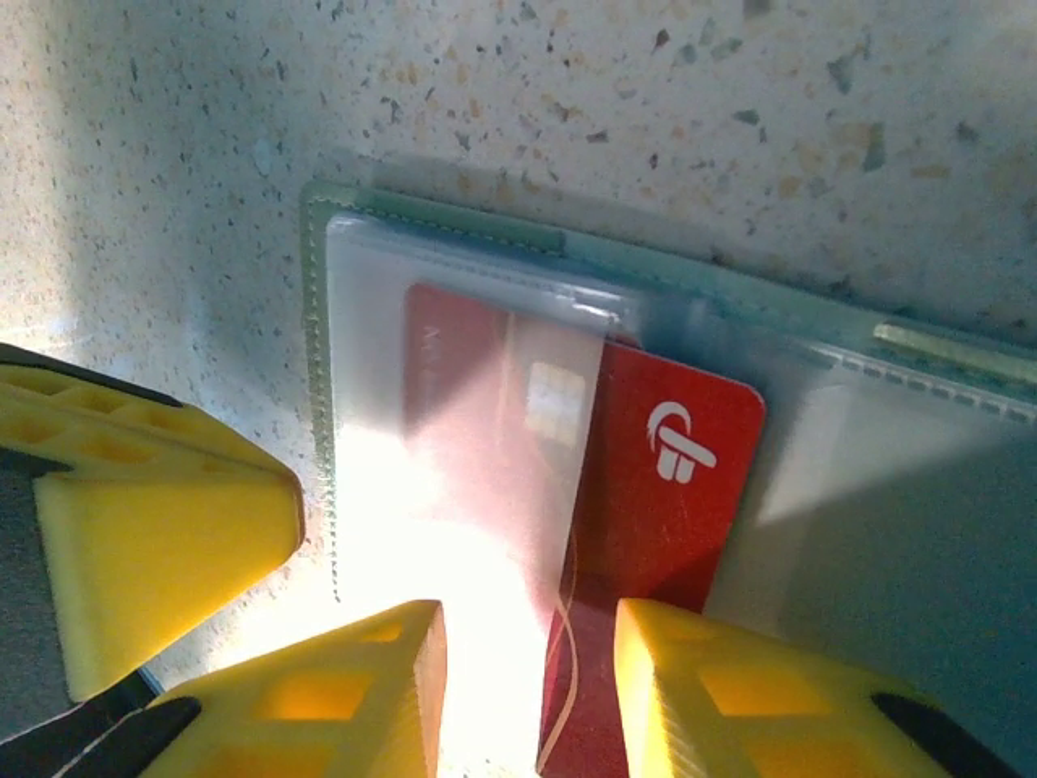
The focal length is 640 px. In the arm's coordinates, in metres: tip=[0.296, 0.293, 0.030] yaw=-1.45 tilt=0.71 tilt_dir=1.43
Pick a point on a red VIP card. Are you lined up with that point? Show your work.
Red VIP card: at (674, 428)
Where the gripper would land if it went straight down: (570, 599)
Gap right in the image ≈ 0.016 m
Gap up in the image ≈ 0.033 m
Image right, in the arm's axes = (cos(yaw), sin(yaw)) = (cos(-1.45), sin(-1.45)) = (0.121, -0.993)
Image up, in the arm's axes = (-sin(yaw), cos(yaw)) = (0.993, 0.121)
Move = gap right × image right + gap up × image up = 0.016 × (0.121, -0.993) + 0.033 × (0.993, 0.121) = (0.035, -0.012) m
Target = tip + move = (0.296, 0.293) + (0.035, -0.012) = (0.331, 0.281) m
Distance to move = √(0.035² + (-0.012)²) = 0.037 m
Lined up (within 0.02 m)? 0.037 ≥ 0.02, so no
